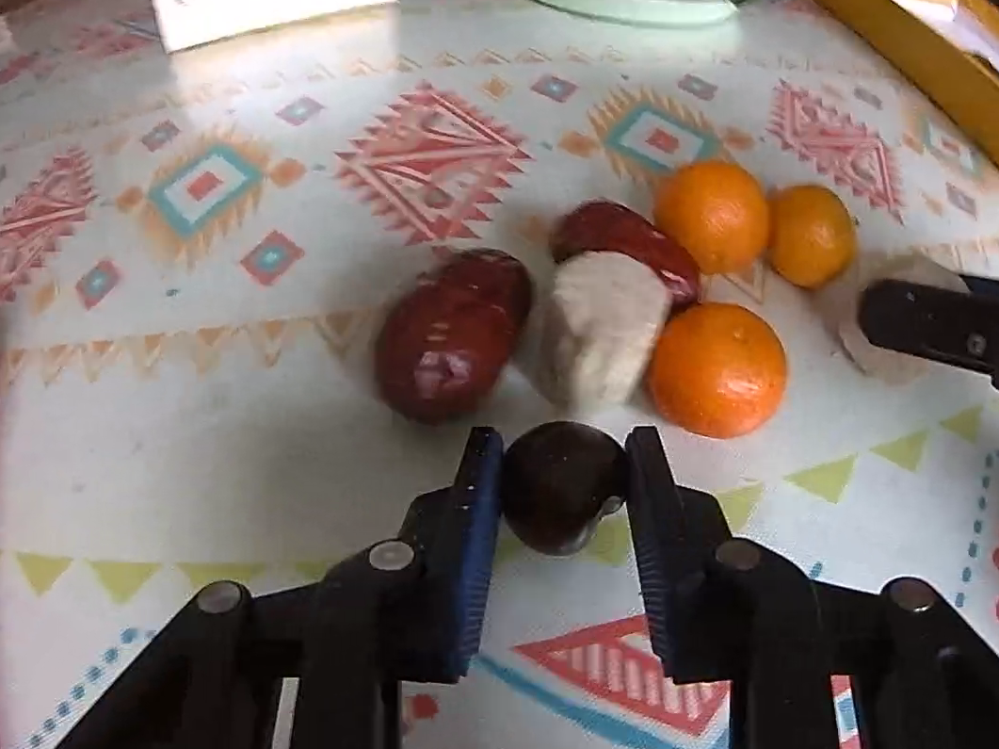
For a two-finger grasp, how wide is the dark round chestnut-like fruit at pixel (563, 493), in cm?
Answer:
I'd say 2.9 cm.
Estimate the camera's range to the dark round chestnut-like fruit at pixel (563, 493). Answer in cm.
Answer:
Depth: 11.2 cm.
